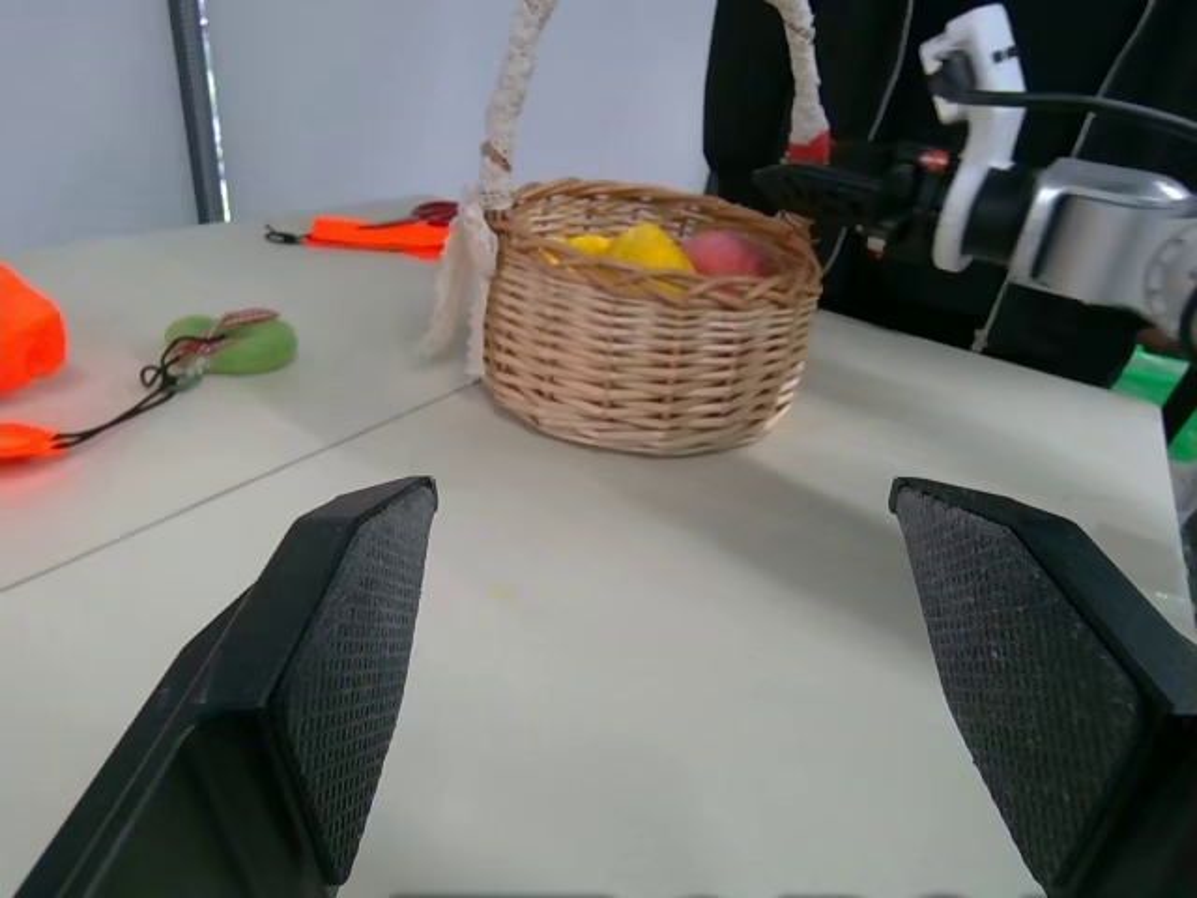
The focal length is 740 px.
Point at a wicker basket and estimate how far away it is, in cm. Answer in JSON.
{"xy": [608, 354], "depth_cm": 36.4}
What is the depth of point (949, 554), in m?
0.088
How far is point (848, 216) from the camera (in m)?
0.389
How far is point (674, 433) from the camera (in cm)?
38.4
